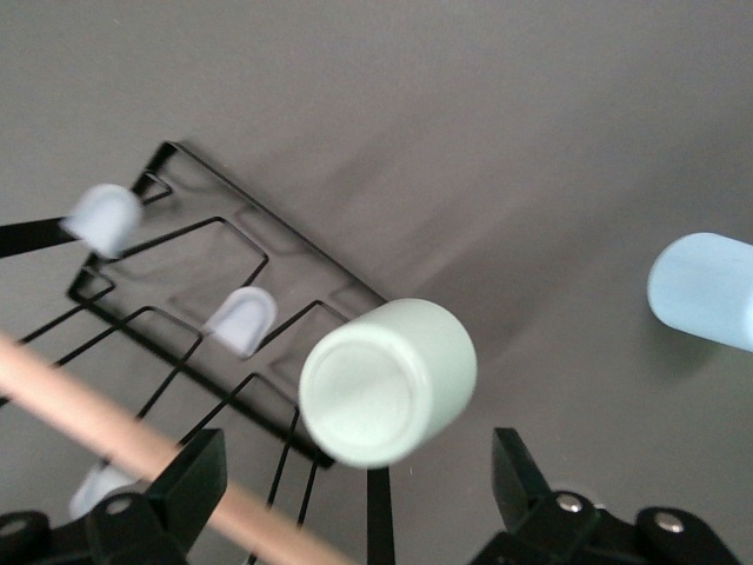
(1) would the grey-green cup at (388, 381) be more than 3.6 cm across
1: No 2: Yes
Solution: 2: Yes
(2) Let me know the depth of the light blue cup at (704, 290).
1: 9 cm 2: 17 cm 3: 29 cm
Solution: 3: 29 cm
(3) What is the direct line distance between the light blue cup at (704, 290) and the grey-green cup at (388, 381)?
1: 24 cm 2: 42 cm 3: 74 cm 4: 128 cm
Solution: 1: 24 cm
(4) From where this photo was taken, how far away is the handle?
1: 16 cm 2: 29 cm
Solution: 1: 16 cm
(5) Find the distance between the grey-green cup at (388, 381) and the camera.
1: 51 cm 2: 17 cm 3: 24 cm 4: 35 cm
Solution: 2: 17 cm
